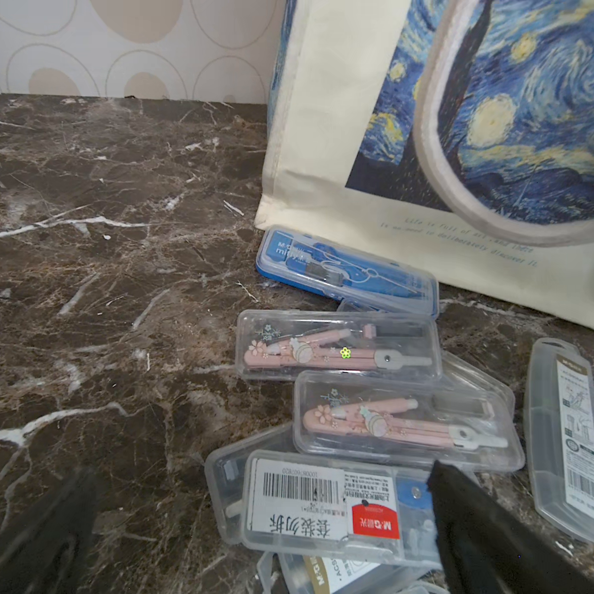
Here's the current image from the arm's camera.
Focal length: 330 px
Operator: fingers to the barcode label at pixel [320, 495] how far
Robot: 90 mm
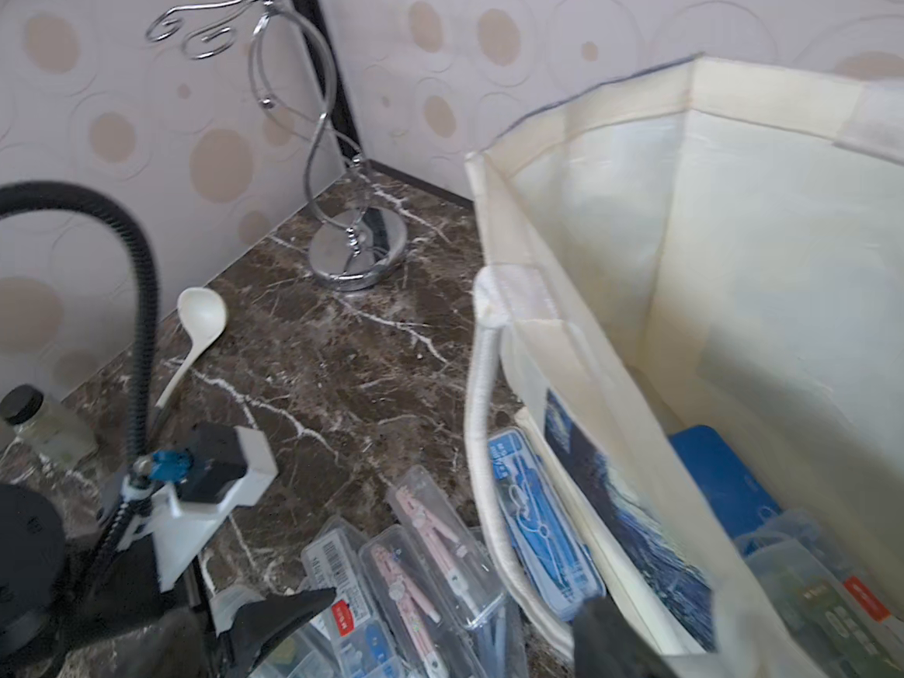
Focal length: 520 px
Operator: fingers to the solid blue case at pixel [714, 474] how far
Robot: 408 mm
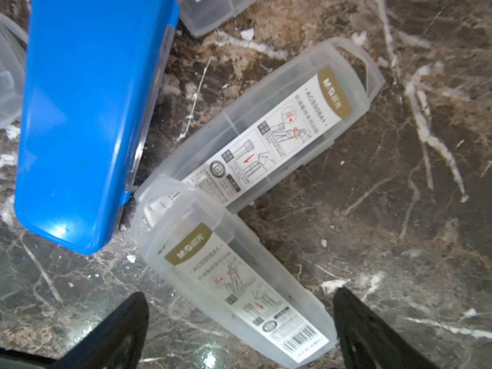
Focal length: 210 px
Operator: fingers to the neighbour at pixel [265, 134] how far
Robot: 75 mm
